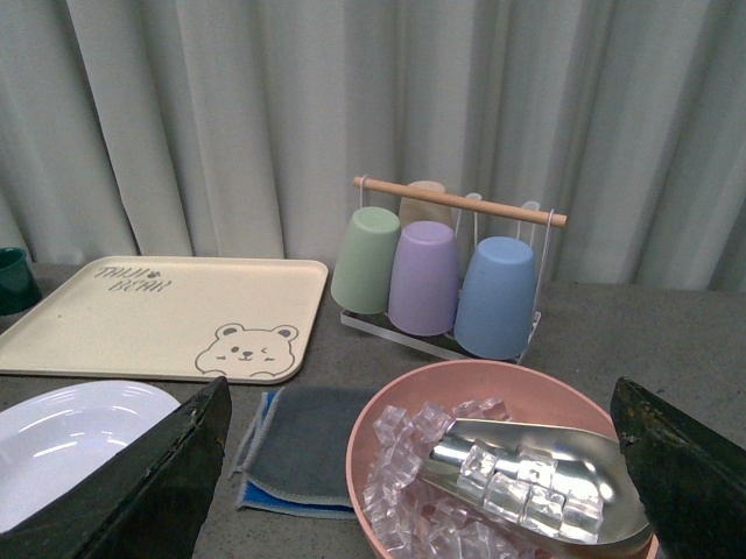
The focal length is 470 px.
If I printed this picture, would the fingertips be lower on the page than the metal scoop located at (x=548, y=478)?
No
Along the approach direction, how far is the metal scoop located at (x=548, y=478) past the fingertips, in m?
Around 0.126 meters
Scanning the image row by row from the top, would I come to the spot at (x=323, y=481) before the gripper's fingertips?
No
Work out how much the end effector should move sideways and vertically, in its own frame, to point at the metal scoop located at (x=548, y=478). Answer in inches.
Right 4.3 inches, down 7.7 inches
